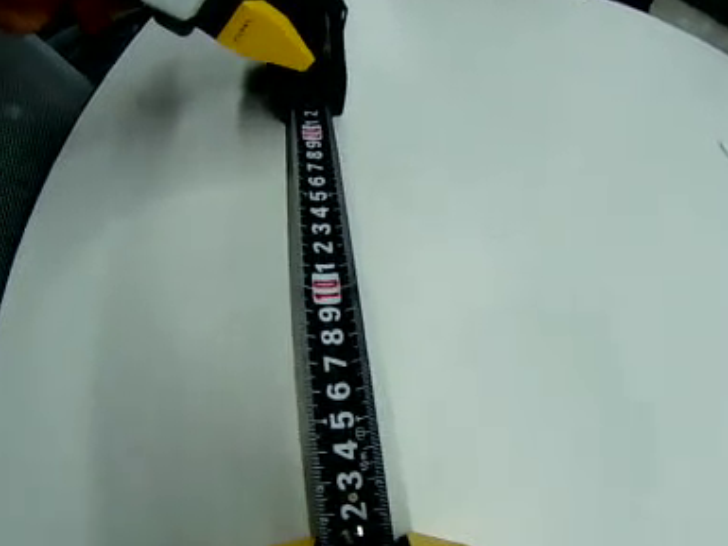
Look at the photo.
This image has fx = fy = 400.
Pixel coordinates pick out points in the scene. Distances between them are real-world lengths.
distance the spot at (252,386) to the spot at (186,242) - 8.4 cm
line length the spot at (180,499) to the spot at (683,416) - 22.0 cm
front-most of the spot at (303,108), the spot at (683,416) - the spot at (683,416)
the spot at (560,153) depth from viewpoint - 22.0 cm
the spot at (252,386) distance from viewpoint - 14.4 cm
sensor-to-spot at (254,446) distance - 13.2 cm
